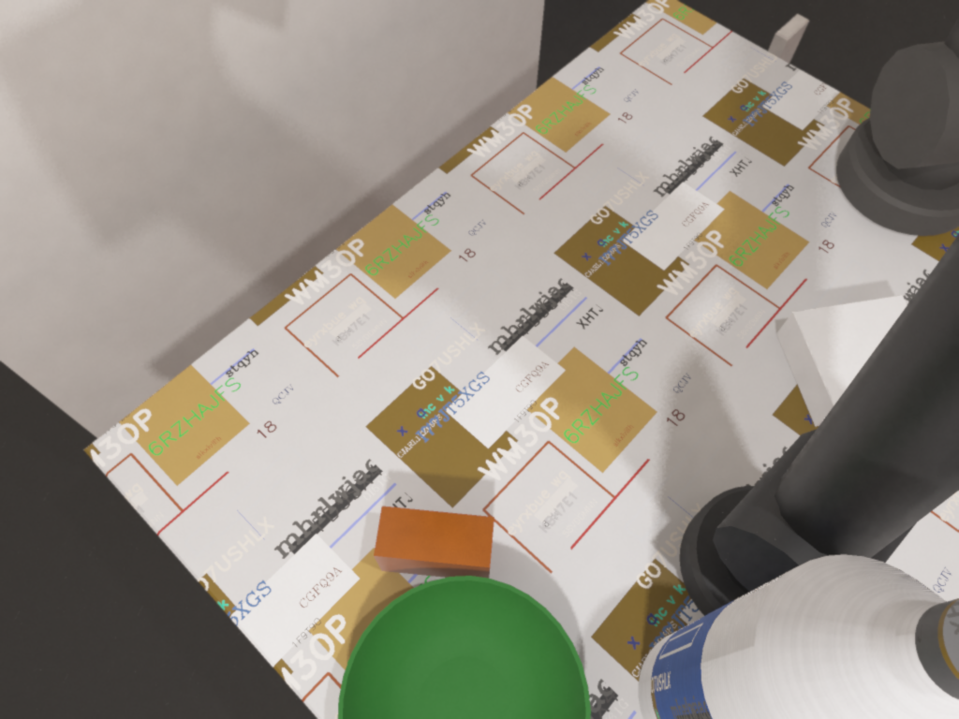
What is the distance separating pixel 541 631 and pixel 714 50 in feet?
2.047

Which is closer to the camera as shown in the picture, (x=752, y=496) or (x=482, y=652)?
(x=752, y=496)

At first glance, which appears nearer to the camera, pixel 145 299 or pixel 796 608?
pixel 796 608

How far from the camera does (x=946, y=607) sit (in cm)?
22.5

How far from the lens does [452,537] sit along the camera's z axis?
49.2cm

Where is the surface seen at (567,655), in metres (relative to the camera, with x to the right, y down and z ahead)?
(0.056, 0.189, 0.470)

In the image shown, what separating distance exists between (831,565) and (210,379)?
47.7cm

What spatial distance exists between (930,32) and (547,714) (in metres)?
2.424

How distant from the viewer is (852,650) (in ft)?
0.832

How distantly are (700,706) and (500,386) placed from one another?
0.294 meters

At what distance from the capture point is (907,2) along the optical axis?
221.6 centimetres

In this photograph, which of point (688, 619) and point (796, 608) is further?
point (688, 619)

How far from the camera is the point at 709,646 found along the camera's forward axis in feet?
1.156

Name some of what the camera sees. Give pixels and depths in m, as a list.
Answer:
- block (434, 543): 0.490 m

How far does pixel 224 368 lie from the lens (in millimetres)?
604

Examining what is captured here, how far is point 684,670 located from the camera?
0.387 metres

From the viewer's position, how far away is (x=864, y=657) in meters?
0.249

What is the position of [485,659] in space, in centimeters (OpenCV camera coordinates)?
(0.4, 20.4, 50.0)
